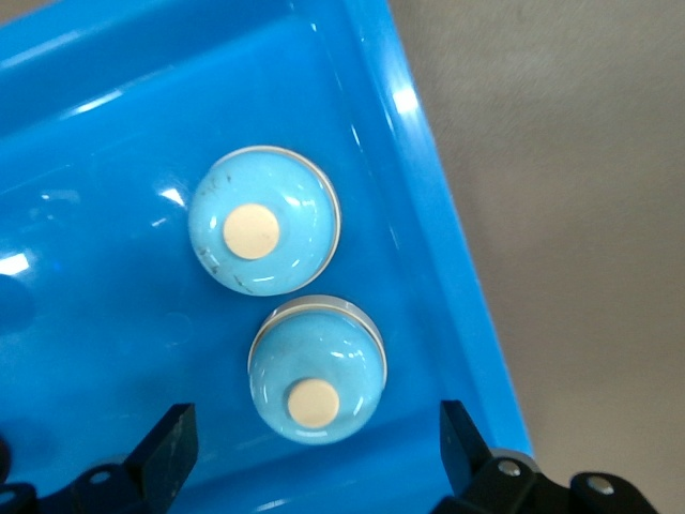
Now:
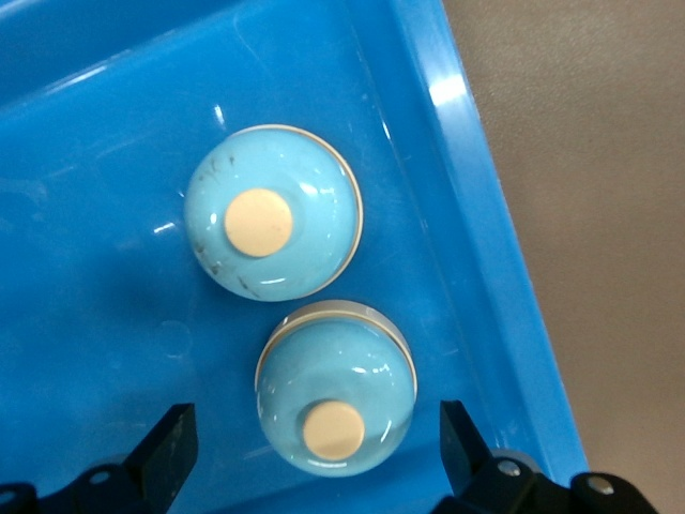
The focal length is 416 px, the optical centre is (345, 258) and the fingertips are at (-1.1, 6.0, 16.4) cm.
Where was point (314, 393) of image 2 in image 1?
[298, 372]
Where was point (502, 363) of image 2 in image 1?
[455, 348]
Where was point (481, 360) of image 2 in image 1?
[441, 346]
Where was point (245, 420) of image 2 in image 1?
[239, 399]
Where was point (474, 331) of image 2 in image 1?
[434, 321]
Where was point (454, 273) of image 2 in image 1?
[417, 271]
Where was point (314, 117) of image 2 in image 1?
[299, 137]
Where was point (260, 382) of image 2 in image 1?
[252, 366]
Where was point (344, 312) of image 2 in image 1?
[324, 305]
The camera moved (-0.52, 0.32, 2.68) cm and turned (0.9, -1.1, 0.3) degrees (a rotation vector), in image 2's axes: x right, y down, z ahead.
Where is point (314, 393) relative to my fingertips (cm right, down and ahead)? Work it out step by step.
Match in image 1: (298, 372)
Lens distortion: small
Without the rotation = (298, 372) rotated by (-0.9, 1.1, -0.3) degrees = (306, 379)
Parallax in y = 379 - 393 = -14 px
Pixels from centre = 379 - 258 = 121 px
Depth = (focal length × move down - pixels from centre × move ahead) / parallax = (416 × 0.32 - 121 × 2.68) / (-14) = (133.12 - 324.28) / (-14) = -191.16 / (-14) = 13.7 cm
Right of the camera = (x - centre x) × depth / focal length = (314 - 345) × 13.7 / 416 = -1.0 cm
Down from the camera = (y - centre y) × depth / focal length = (393 - 258) × 13.7 / 416 = 4.4 cm
From the fingertips = (right, down, depth) - fingertips = (-1.0, 4.4, 13.7) - (-1.1, 6.0, 16.4) = (0.1, -1.6, -2.7) cm
Between the fingers? no
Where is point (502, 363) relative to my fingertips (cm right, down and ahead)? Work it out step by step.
Match in image 1: (455, 348)
Lens distortion: small
Without the rotation = (455, 348) rotated by (-0.9, 1.1, -0.3) degrees = (464, 355)
Parallax in x = 464 - 502 = -38 px
Pixels from centre = 464 - 345 = 119 px
Depth = (focal length × move right - pixels from centre × move ahead) / parallax = (416 × (-0.52) - 119 × 2.68) / (-38) = (-216.32 - 318.92) / (-38) = -535.24 / (-38) = 14.1 cm
Right of the camera = (x - centre x) × depth / focal length = (502 - 345) × 14.1 / 416 = 5.3 cm
Down from the camera = (y - centre y) × depth / focal length = (363 - 258) × 14.1 / 416 = 3.6 cm
From the fingertips = (right, down, depth) - fingertips = (5.3, 3.6, 14.1) - (-1.1, 6.0, 16.4) = (6.4, -2.4, -2.3) cm
Between the fingers? no
